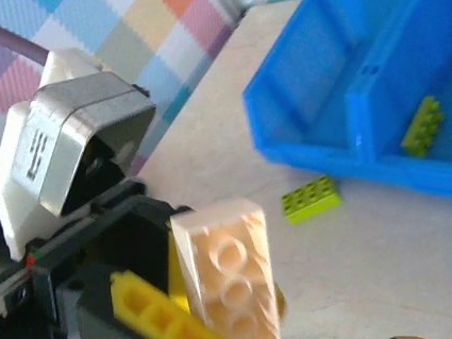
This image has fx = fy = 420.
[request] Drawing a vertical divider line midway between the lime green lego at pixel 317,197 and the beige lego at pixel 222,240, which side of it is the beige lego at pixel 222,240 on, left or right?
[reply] left
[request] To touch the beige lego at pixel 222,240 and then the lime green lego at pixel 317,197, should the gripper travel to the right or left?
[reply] right
